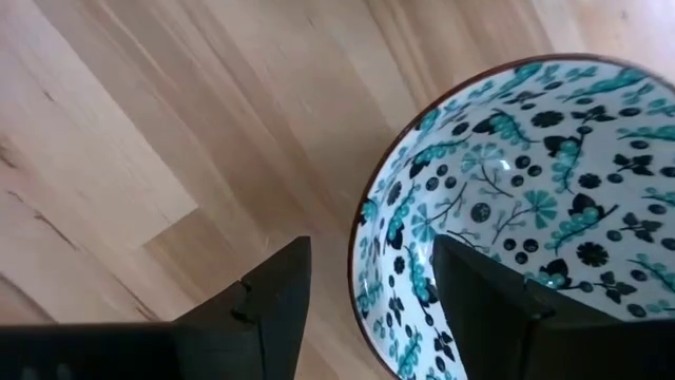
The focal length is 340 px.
Operator: Tell me the along-axis distance from the gripper's tips to the patterned bowl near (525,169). I need it in inches.
Robot: 1.6 in
Operator: Left of the end effector or right of it, where's the patterned bowl?
Robot: right
Operator: how far is the patterned bowl off the gripper line vertically in the hand cam
I need it in inches.
Robot: 0.5 in up
